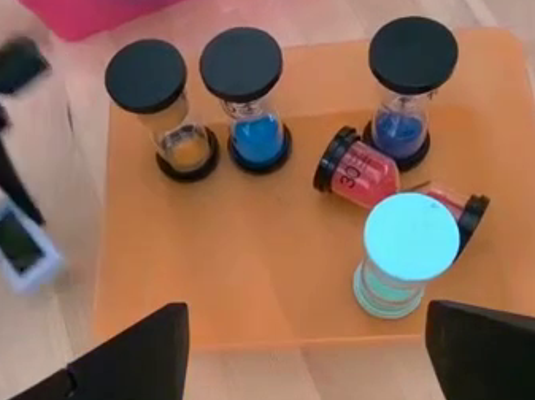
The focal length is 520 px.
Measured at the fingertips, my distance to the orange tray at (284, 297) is nine inches.
